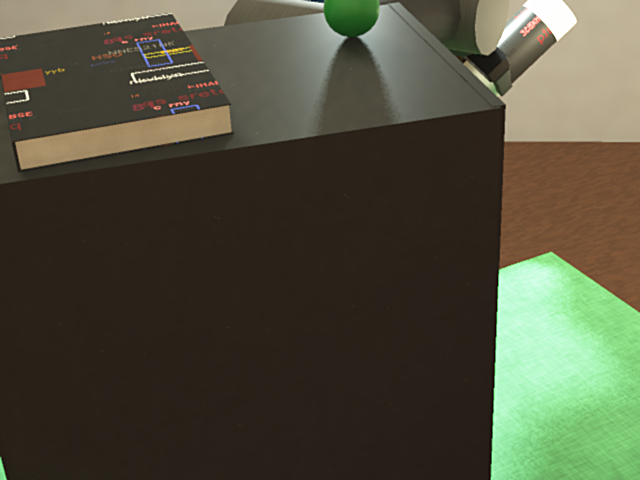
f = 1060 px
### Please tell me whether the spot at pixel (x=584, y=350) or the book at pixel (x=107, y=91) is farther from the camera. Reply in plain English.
The spot at pixel (x=584, y=350) is the more distant one.

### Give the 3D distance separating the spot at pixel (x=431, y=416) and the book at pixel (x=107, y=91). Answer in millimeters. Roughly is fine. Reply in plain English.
Around 415 millimeters, point to point.

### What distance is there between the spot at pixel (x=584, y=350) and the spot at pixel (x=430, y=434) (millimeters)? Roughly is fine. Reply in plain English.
approx 557 millimeters

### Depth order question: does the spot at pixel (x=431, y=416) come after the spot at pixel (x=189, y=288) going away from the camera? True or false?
true

